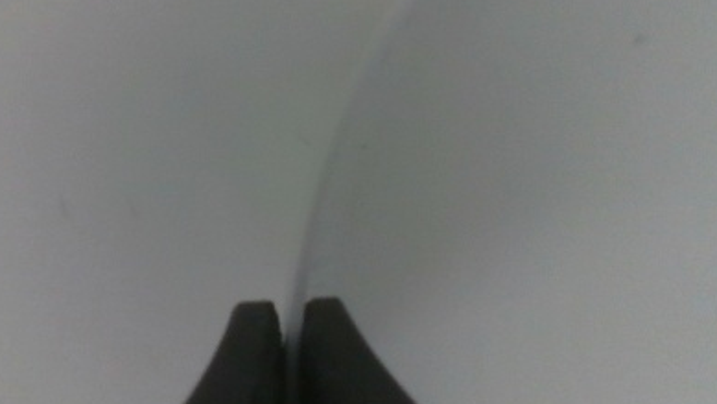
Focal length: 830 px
Find the distance between the white bowl at (603, 155) and the camera. I need it in cm. Answer in a sentence. Answer: The white bowl at (603, 155) sits about 17.7 centimetres away.
distance camera point (305, 8)
I need it in cm. Answer in a sentence. Answer: I'd estimate 18.9 centimetres.
In three-dimensional space, how far apart are point (603, 233) and point (211, 150) (cm)? Tell me briefly. Answer: Somewhere around 8.6 centimetres.
Give me the range from the camera to point (603, 233). I need it in cm. Tell me briefly. Answer: Somewhere near 17.8 centimetres.
How far off is point (375, 174) from whoever took this picture (cm)? Answer in a sentence. Answer: It's roughly 16.5 centimetres from the lens.
For this image, determine the depth of point (553, 183). I need it in cm. Answer in a sentence. Answer: It's roughly 17.5 centimetres from the lens.
What's the distance from my viewpoint to point (211, 150) (cm)? Tell me briefly. Answer: Around 18.6 centimetres.
How much distance separates the camera from point (693, 23) (cm)? Answer in a sentence. Answer: The camera is 18.1 centimetres from point (693, 23).
